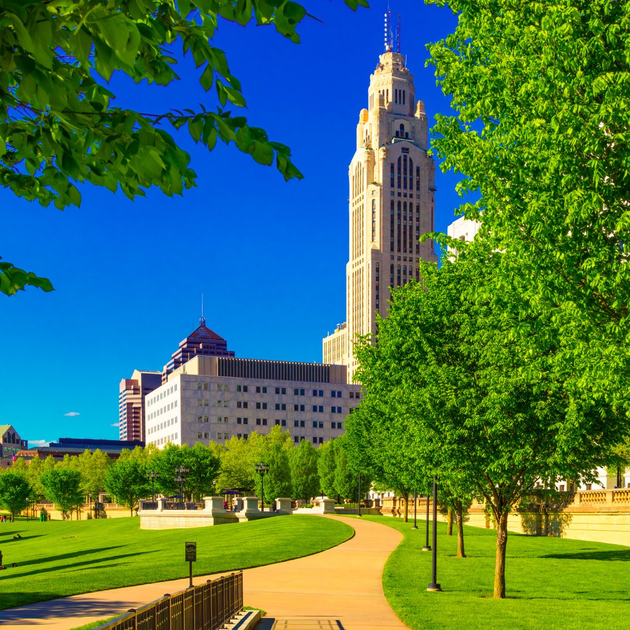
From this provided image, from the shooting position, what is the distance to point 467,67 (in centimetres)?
1774

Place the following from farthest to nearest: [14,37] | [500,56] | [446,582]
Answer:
1. [446,582]
2. [500,56]
3. [14,37]

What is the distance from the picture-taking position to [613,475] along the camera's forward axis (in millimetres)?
54659

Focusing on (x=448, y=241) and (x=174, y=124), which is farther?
(x=448, y=241)

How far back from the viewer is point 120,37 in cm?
428

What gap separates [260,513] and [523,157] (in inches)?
2569

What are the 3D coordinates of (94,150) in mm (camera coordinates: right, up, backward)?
(-1960, 1461, -7313)

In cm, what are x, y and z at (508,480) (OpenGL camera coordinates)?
(603, -514, -2554)

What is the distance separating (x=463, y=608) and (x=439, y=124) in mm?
13005

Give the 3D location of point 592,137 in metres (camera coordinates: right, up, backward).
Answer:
(4.74, 3.03, -14.00)

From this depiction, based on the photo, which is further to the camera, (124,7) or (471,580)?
(471,580)

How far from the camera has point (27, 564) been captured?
55806 millimetres

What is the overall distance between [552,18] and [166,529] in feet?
227

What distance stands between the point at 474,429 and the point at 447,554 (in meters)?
16.8

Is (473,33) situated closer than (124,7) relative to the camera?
No

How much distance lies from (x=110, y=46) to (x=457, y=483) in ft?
78.8

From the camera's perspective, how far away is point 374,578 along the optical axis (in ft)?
99.4

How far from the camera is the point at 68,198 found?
7118mm

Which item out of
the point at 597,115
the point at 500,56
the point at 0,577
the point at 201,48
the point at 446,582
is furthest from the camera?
the point at 0,577

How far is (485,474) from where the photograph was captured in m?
25.9

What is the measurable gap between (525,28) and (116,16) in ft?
41.9

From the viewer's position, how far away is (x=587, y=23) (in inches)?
562

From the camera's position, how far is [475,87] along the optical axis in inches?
683
